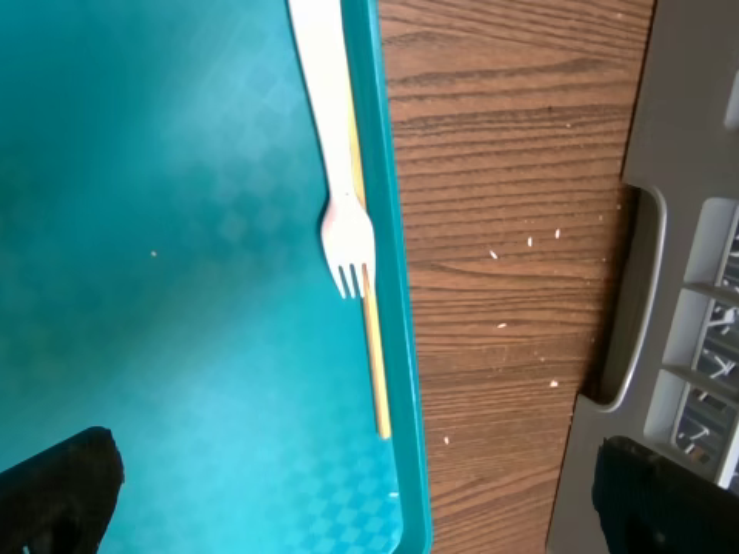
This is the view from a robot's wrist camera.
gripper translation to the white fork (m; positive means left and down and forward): 0.017, -0.058, 0.168
